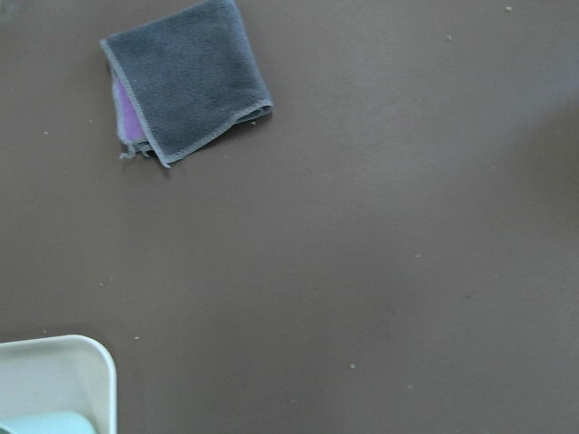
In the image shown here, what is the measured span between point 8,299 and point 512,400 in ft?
1.28

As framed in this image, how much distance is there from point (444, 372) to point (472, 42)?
26.9 centimetres

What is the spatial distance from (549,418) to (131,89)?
1.339 feet

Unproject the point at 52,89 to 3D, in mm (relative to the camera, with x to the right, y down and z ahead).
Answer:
(-218, -115, 382)

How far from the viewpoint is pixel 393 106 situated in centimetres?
34.9

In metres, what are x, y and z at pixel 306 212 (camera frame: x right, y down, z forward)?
(0.012, -0.003, 0.334)

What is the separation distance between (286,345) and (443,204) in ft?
0.53

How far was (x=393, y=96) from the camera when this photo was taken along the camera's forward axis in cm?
35.1

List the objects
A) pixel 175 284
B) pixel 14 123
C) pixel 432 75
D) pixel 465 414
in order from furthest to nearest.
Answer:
pixel 14 123 → pixel 432 75 → pixel 175 284 → pixel 465 414

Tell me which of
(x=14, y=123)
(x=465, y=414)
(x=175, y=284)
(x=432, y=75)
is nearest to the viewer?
(x=465, y=414)

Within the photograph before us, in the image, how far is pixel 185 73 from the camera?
362 millimetres

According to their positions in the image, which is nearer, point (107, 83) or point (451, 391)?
point (451, 391)

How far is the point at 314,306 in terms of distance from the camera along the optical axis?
31.7 centimetres

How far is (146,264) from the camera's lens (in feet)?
1.10

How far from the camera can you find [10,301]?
33.9 centimetres

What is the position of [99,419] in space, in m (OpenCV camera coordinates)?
(-0.141, 0.150, 0.307)

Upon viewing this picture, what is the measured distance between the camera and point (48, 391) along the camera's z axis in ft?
1.04

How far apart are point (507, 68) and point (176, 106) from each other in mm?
279

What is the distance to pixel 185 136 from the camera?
1.153 ft

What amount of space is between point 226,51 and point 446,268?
25.6 cm

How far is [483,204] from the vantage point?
0.32 m

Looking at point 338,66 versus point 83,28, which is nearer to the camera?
point 338,66
